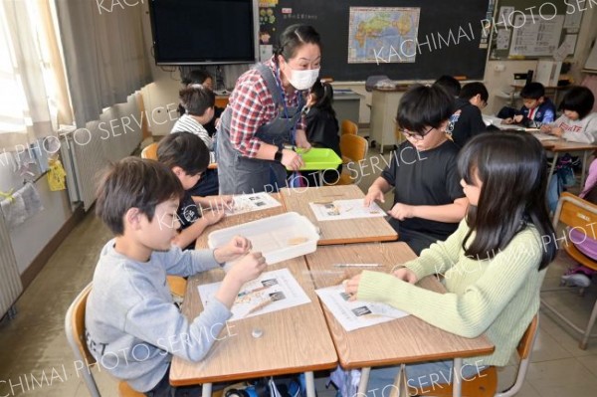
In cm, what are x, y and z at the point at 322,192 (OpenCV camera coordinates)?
(12, -3, 204)

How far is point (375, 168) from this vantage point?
495 centimetres

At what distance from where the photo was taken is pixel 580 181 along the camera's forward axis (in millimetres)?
4289

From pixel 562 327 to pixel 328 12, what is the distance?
471 centimetres

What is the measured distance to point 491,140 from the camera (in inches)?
43.7

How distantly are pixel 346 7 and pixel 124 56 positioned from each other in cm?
296

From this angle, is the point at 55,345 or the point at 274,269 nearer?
the point at 274,269

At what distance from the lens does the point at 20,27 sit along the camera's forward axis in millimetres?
2326

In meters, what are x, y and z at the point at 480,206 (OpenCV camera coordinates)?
(0.50, 0.02, 1.12)

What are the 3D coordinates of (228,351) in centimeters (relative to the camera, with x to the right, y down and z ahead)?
(-17, 37, 99)

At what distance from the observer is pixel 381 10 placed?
563 cm

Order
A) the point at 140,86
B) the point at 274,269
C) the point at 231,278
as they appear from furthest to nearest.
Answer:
the point at 140,86 → the point at 274,269 → the point at 231,278

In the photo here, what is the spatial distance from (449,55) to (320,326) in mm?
5920

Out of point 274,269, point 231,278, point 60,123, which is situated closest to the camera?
point 231,278

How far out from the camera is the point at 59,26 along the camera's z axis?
2.87m

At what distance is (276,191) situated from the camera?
222 cm

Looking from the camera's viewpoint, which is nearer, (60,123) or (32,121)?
(32,121)

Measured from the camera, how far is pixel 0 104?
2127 mm

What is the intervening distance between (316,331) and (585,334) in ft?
5.81

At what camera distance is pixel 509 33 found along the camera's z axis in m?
6.04

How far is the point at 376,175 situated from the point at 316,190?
8.90 ft

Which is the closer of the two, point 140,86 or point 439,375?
point 439,375

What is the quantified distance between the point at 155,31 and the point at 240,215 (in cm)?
424
